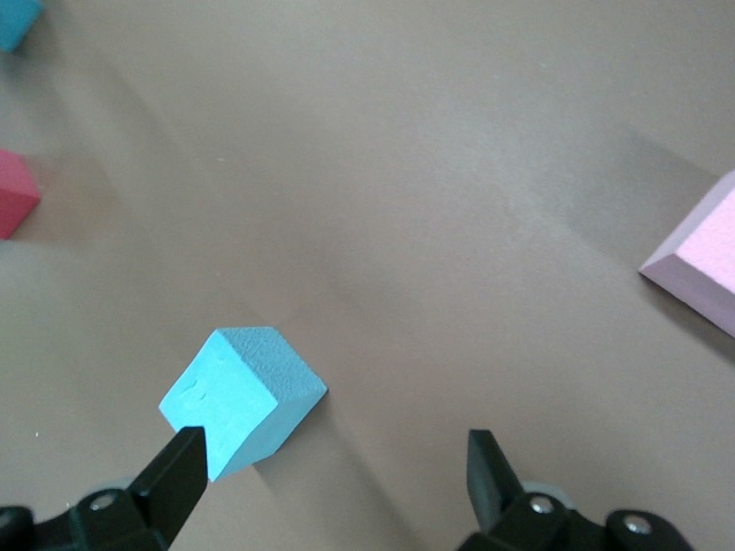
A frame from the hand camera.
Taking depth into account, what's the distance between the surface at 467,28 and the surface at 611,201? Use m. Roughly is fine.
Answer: 0.14 meters
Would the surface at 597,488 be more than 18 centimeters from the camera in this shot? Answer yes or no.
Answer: yes
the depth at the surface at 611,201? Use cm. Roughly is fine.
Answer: 24 centimeters
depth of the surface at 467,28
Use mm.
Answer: 279 millimeters
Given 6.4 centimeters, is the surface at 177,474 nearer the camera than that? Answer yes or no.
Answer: no
